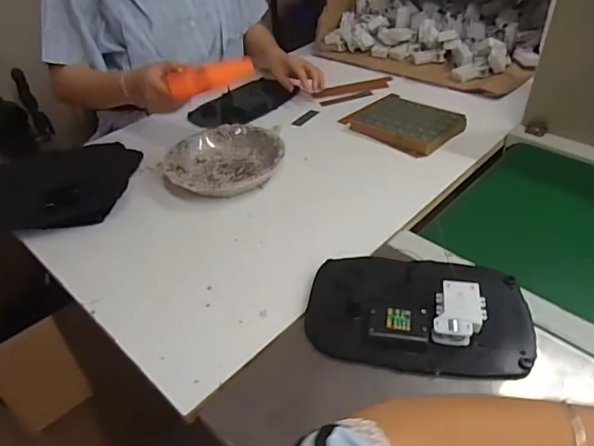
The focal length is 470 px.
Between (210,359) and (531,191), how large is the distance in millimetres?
588

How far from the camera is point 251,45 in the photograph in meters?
1.079

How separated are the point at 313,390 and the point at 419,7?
3.595ft

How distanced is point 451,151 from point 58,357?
0.747 meters

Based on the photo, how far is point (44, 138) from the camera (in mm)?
1652

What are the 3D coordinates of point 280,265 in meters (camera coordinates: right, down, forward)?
(-0.021, 0.054, 0.597)

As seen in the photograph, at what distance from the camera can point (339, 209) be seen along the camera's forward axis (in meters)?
0.673

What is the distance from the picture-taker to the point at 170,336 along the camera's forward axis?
524mm

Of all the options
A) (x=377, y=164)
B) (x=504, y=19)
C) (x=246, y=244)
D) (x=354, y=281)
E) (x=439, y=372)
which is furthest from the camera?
(x=504, y=19)

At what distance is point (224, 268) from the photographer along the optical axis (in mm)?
600

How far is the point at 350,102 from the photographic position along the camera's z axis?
0.939 metres

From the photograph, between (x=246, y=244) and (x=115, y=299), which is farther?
(x=246, y=244)

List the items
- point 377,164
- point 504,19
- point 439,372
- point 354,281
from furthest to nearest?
1. point 504,19
2. point 377,164
3. point 354,281
4. point 439,372

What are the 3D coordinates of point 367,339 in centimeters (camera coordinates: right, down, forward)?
(7.1, 11.7, 47.2)

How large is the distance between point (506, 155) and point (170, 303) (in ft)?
1.910

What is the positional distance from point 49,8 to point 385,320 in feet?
2.614

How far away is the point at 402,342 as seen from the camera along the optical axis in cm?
46.8

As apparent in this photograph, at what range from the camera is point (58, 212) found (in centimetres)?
69.2

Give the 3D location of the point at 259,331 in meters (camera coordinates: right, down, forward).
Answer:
(-0.042, 0.119, 0.516)

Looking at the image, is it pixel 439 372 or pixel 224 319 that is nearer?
pixel 439 372

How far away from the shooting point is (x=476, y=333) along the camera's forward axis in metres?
0.462

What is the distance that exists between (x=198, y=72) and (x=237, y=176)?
17.2 centimetres

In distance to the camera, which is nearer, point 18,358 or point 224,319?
point 224,319
